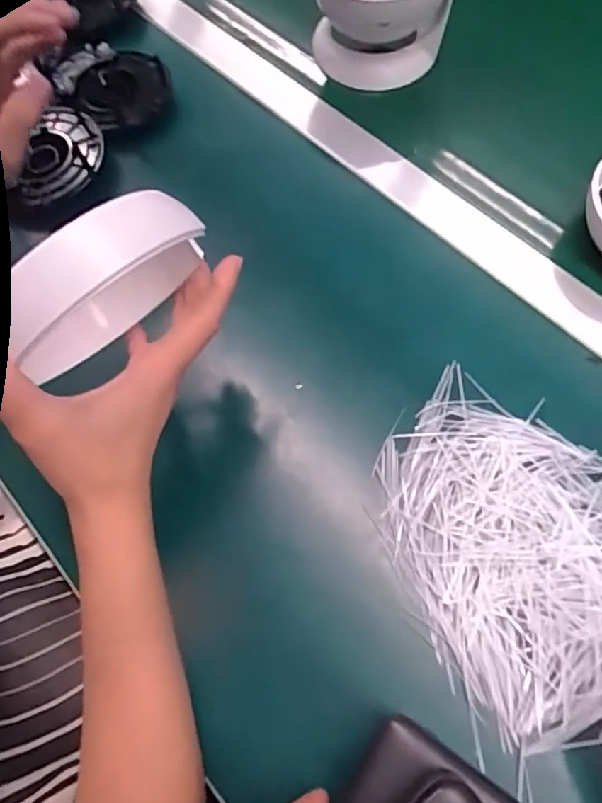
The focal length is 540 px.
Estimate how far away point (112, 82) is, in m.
0.469
